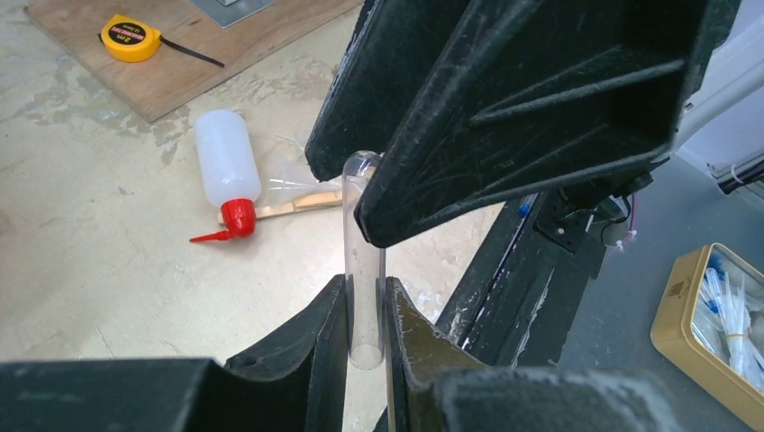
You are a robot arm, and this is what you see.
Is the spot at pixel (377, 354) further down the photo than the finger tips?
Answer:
yes
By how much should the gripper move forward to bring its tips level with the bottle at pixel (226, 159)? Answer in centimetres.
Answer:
24.4 cm
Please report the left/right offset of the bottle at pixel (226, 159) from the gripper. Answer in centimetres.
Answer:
left: 16.6 cm
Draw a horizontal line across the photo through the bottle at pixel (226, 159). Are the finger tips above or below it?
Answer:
below
